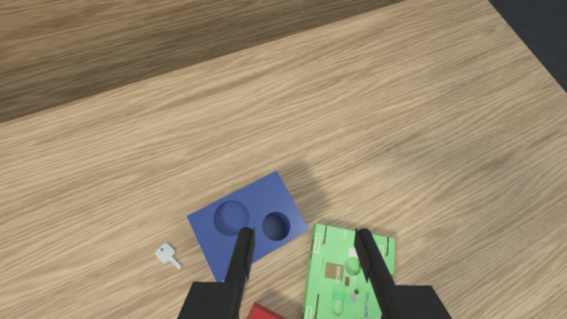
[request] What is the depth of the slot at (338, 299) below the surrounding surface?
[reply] 0.4 cm
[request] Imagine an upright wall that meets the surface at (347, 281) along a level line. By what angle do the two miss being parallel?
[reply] 89°
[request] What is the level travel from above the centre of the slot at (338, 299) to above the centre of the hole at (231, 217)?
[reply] 18.4 cm
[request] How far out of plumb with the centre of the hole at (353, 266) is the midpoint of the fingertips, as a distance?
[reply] 12.3 cm
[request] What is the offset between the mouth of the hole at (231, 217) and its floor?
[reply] 1.3 cm
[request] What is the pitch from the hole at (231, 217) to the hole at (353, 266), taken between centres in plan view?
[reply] 18.7 cm
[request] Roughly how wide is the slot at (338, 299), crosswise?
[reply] 1.8 cm
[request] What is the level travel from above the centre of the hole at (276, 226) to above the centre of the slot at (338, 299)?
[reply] 13.3 cm
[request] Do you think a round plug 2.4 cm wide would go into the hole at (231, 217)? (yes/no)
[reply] yes
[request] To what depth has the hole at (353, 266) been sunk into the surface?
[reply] 1.1 cm
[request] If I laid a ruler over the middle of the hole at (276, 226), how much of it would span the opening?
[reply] 3.7 cm
